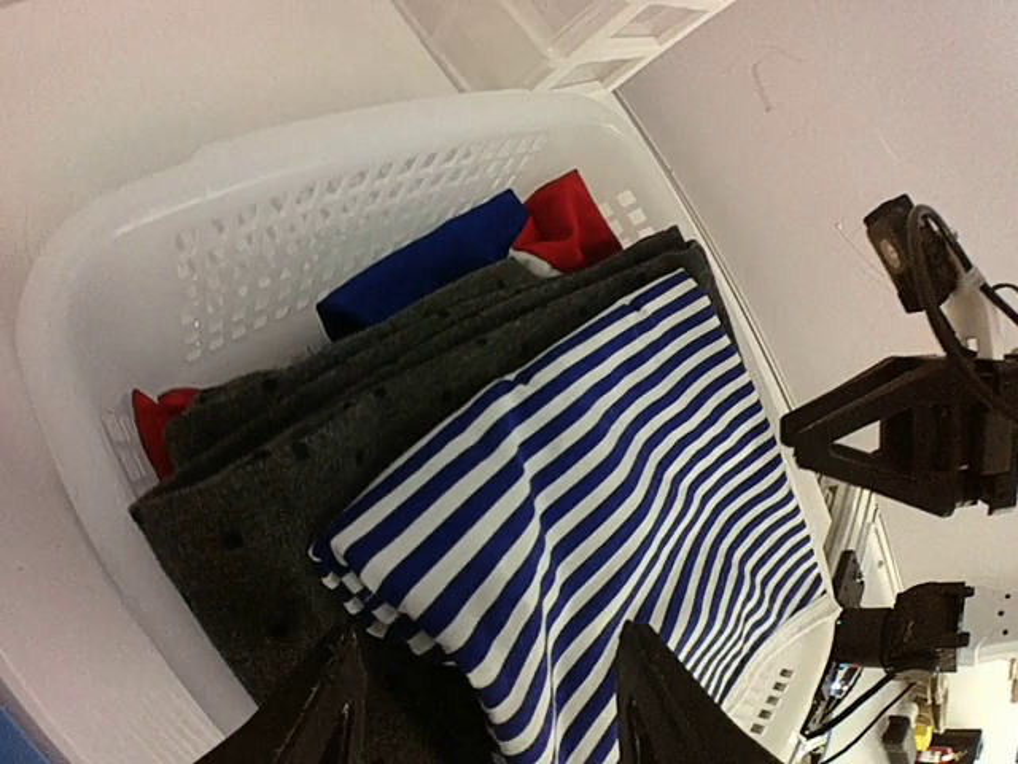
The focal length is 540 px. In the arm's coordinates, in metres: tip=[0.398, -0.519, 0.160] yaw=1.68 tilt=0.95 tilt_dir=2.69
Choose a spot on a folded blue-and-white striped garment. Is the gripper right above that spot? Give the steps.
Folded blue-and-white striped garment: pixel (621, 462)
Going straight down, the gripper lands at: (430, 635)
Offset right in the image ≈ 0.071 m
Offset up in the image ≈ 0.046 m
Image right, in the arm's axes = (cos(yaw), sin(yaw)) = (cos(1.68), sin(1.68)) = (-0.109, 0.994)
Image up, in the arm's axes = (-sin(yaw), cos(yaw)) = (-0.994, -0.109)
Move = offset right × image right + offset up × image up = 0.071 × (-0.109, 0.994) + 0.046 × (-0.994, -0.109) = (-0.053, 0.066) m
Goal = tip + move = (0.398, -0.519) + (-0.053, 0.066) = (0.345, -0.453) m
Distance to move = √((-0.053)² + 0.066²) = 0.085 m
Lined up (within 0.02 m)? 0.085 ≥ 0.02, so no
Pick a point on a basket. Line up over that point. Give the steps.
Basket: pixel (318, 239)
Going straight down, the gripper lands at: (430, 635)
Offset right in the image ≈ -0.016 m
Offset up in the image ≈ 0.127 m
Image right, in the arm's axes = (cos(yaw), sin(yaw)) = (cos(1.68), sin(1.68)) = (-0.109, 0.994)
Image up, in the arm's axes = (-sin(yaw), cos(yaw)) = (-0.994, -0.109)
Move = offset right × image right + offset up × image up = -0.016 × (-0.109, 0.994) + 0.127 × (-0.994, -0.109) = (-0.124, -0.030) m
Goal = tip + move = (0.398, -0.519) + (-0.124, -0.030) = (0.274, -0.549) m
Distance to move = √((-0.124)² + (-0.030)²) = 0.128 m
Lined up before the move (within 0.02 m)? 0.128 ≥ 0.02, so no
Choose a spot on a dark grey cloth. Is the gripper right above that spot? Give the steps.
Dark grey cloth: pixel (239, 510)
Going straight down, the gripper lands at: (430, 635)
Offset right in the image ≈ -0.042 m
Offset up in the image ≈ 0.026 m
Image right, in the arm's axes = (cos(yaw), sin(yaw)) = (cos(1.68), sin(1.68)) = (-0.109, 0.994)
Image up, in the arm's axes = (-sin(yaw), cos(yaw)) = (-0.994, -0.109)
Move = offset right × image right + offset up × image up = -0.042 × (-0.109, 0.994) + 0.026 × (-0.994, -0.109) = (-0.021, -0.045) m
Goal = tip + move = (0.398, -0.519) + (-0.021, -0.045) = (0.377, -0.564) m
Distance to move = √((-0.021)² + (-0.045)²) = 0.050 m
Lined up (within 0.02 m)? 0.050 ≥ 0.02, so no
